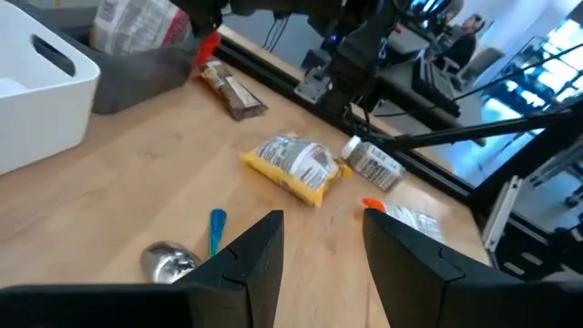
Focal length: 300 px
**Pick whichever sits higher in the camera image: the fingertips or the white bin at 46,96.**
the white bin at 46,96

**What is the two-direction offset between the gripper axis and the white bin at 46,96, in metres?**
0.202 left; 0.030 up

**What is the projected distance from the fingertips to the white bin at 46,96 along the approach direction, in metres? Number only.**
0.134

